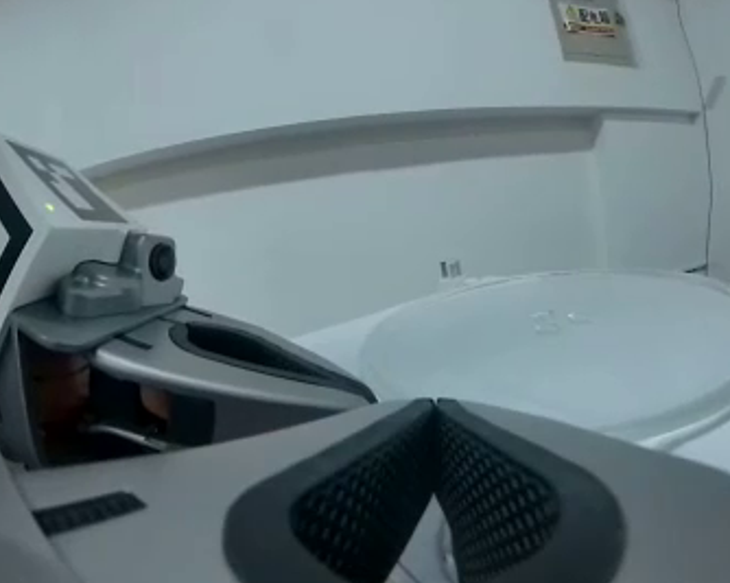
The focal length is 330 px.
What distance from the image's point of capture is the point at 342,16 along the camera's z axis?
91.6 cm

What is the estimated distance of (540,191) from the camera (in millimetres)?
1161

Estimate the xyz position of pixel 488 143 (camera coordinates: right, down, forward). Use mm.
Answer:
(467, -576, 1130)

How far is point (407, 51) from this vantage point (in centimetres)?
93.9

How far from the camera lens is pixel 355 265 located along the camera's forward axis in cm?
121.7

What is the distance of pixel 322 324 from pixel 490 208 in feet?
2.554

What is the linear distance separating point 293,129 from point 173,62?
51.2 cm

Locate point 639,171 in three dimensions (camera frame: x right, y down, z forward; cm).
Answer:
(116.4, -49.5, 104.0)

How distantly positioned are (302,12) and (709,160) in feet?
6.297

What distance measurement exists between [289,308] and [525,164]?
1078 millimetres

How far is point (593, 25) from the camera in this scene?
0.908m

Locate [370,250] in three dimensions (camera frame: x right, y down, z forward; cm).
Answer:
(1.8, -15.1, 120.6)

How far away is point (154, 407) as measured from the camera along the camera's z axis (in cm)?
10.5

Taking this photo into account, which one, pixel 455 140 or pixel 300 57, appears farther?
pixel 455 140

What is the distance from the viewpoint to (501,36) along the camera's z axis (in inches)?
36.07

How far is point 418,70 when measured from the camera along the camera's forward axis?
952mm

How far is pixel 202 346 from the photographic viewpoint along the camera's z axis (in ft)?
0.502

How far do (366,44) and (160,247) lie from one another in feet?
3.714

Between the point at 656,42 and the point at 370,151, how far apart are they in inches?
58.19

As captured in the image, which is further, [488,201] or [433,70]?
[488,201]
